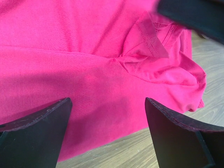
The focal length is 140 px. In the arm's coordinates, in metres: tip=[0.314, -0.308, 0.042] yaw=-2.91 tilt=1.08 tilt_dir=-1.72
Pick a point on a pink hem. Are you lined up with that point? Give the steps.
Pink hem: at (87, 69)
Where the gripper would land, going straight down: (97, 100)
Error right in the picture ≈ -0.014 m
Error up in the picture ≈ 0.036 m
Picture right, in the arm's axes = (cos(yaw), sin(yaw)) = (cos(-2.91), sin(-2.91)) = (-0.973, -0.230)
Picture up, in the arm's axes = (-sin(yaw), cos(yaw)) = (0.230, -0.973)
Move = error right · picture right + error up · picture up = -0.014 · (-0.973, -0.230) + 0.036 · (0.230, -0.973) = (0.022, -0.032) m
Goal = tip + move = (0.314, -0.308) + (0.022, -0.032) = (0.336, -0.340) m
Distance to move = √(0.022² + (-0.032)²) = 0.039 m
Lined up (within 0.02 m)? 0.039 ≥ 0.02, so no
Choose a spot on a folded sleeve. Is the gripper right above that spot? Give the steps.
Folded sleeve: at (147, 38)
Where the gripper would land, going straight down: (97, 100)
Error right in the picture ≈ 0.058 m
Error up in the picture ≈ 0.082 m
Picture right, in the arm's axes = (cos(yaw), sin(yaw)) = (cos(-2.91), sin(-2.91)) = (-0.973, -0.230)
Picture up, in the arm's axes = (-sin(yaw), cos(yaw)) = (0.230, -0.973)
Move = error right · picture right + error up · picture up = 0.058 · (-0.973, -0.230) + 0.082 · (0.230, -0.973) = (-0.038, -0.093) m
Goal = tip + move = (0.314, -0.308) + (-0.038, -0.093) = (0.276, -0.401) m
Distance to move = √((-0.038)² + (-0.093)²) = 0.100 m
Lined up (within 0.02 m)? 0.100 ≥ 0.02, so no
